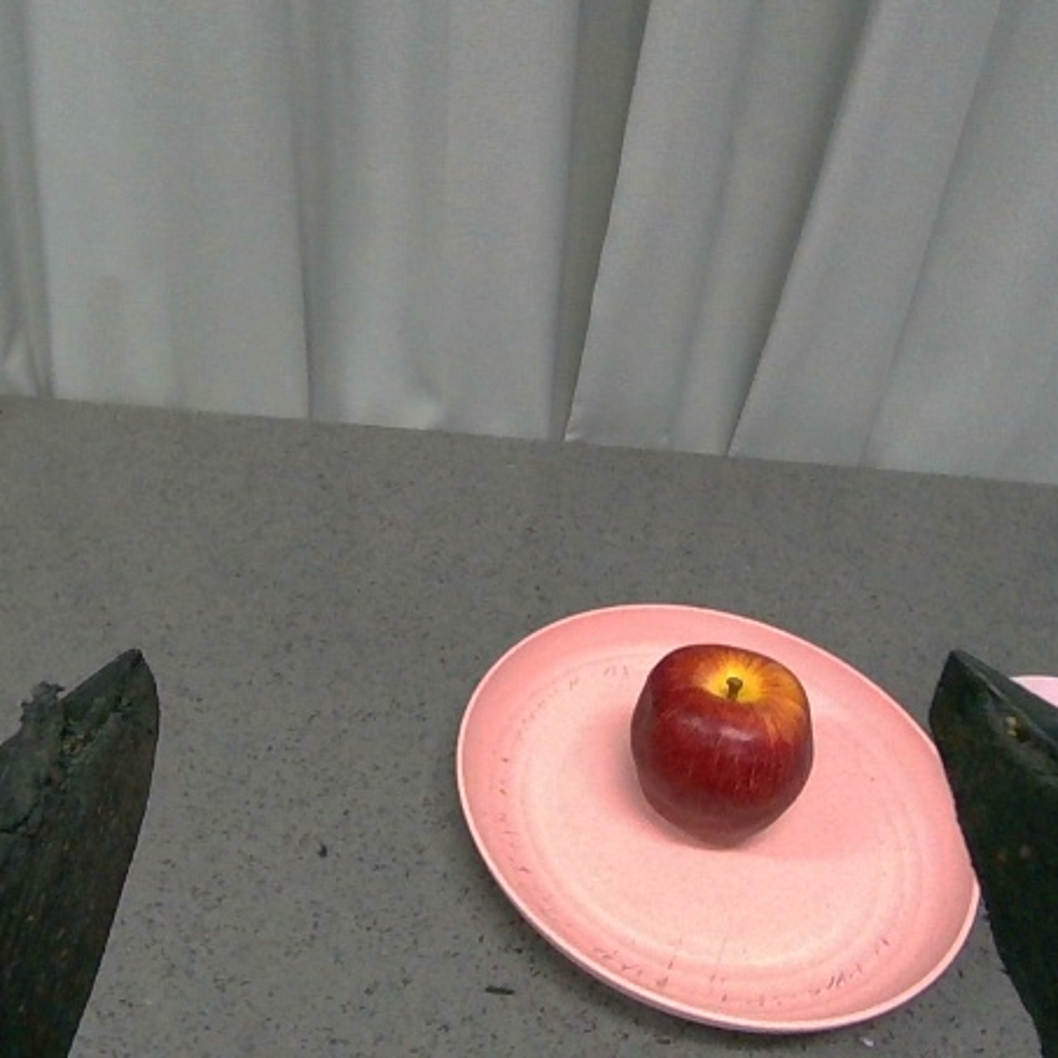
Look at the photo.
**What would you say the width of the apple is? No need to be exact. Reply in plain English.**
roughly 7 cm

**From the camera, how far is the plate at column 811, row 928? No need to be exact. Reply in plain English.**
Maybe 38 cm.

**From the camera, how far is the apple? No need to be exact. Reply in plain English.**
Approximately 38 cm.

